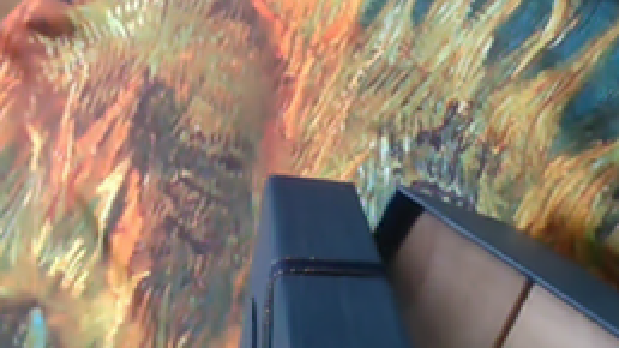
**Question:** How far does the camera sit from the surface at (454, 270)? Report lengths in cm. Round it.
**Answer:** 38 cm

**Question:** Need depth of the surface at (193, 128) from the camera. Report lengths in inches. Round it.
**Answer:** 24 in

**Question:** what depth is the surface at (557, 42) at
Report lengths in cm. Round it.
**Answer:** 45 cm

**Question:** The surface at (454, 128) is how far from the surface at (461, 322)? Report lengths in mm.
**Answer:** 127 mm

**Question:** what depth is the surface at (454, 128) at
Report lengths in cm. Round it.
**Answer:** 48 cm

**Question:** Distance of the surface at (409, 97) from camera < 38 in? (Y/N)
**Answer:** Y

